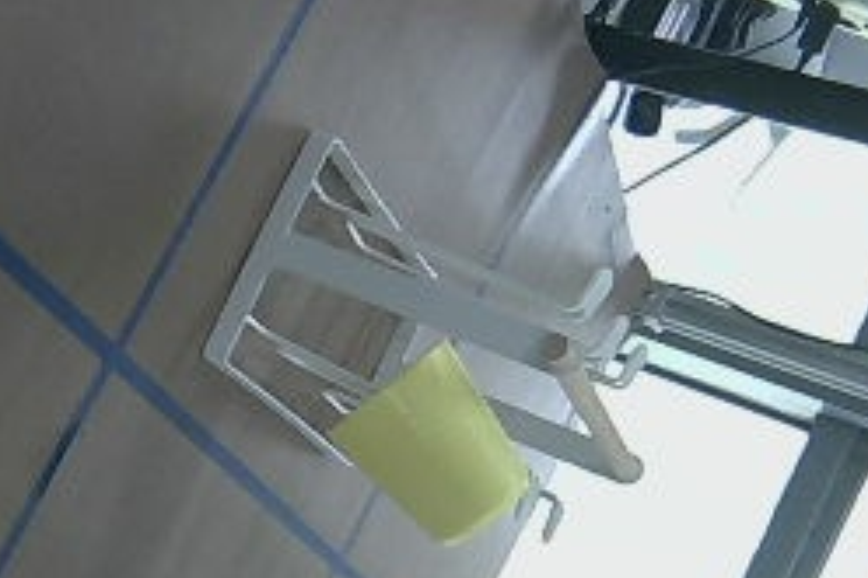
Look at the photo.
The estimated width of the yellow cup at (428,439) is 62 millimetres.
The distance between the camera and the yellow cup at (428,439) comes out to 774 millimetres.
